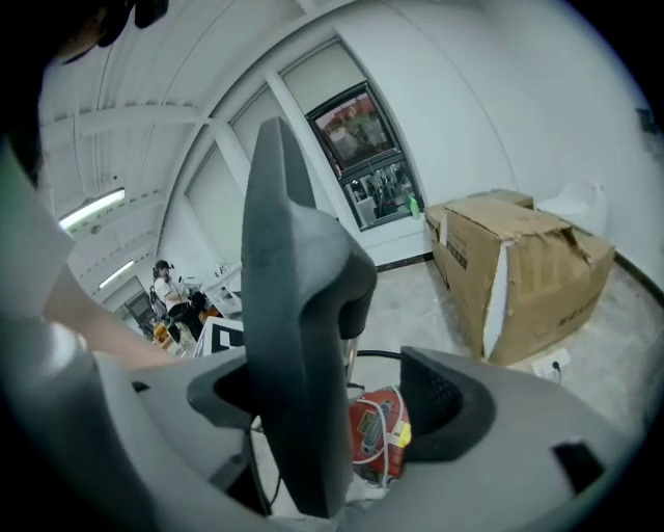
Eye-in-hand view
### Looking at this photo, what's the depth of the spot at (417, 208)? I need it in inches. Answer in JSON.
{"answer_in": 52.3}

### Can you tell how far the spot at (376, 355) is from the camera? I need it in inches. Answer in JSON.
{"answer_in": 35.2}

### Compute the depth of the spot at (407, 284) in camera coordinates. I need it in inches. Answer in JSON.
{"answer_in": 52.5}

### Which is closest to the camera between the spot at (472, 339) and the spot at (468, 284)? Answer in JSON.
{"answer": "spot at (468, 284)"}

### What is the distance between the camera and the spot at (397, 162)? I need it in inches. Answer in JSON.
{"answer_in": 52.9}

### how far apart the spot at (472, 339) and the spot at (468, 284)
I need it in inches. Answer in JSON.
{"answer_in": 12.9}

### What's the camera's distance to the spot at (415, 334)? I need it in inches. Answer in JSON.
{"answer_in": 35.3}

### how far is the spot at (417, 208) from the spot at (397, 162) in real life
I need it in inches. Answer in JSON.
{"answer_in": 20.5}

